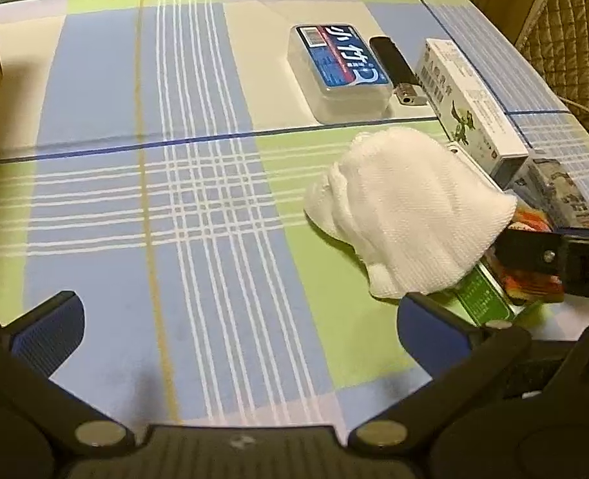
Prompt: If I drew a straight line from the spot at (106, 156) to the spot at (479, 278), how long would it be?
(A) 16.4cm (B) 23.3cm (C) 8.1cm (D) 11.5cm
Response: B

Prompt: What's the depth to the spot at (479, 278)?
(A) 42.2cm (B) 72.9cm (C) 14.1cm (D) 24.4cm
Response: D

Prompt: Say the depth of the spot at (511, 212).
(A) 73.9cm (B) 22.1cm (C) 40.4cm (D) 12.1cm
Response: B

Prompt: The spot at (13, 75) — depth?
(A) 20.7cm (B) 31.1cm
Response: B

Prompt: What's the as-the-crow-flies distance from the spot at (8, 151) to the spot at (511, 212)?
(A) 20.1cm (B) 45.6cm (C) 30.2cm
Response: C

Prompt: Based on this photo, what's the distance between the spot at (546, 106) and the spot at (13, 75)?
(A) 46.6cm (B) 22.7cm (C) 11.0cm
Response: A

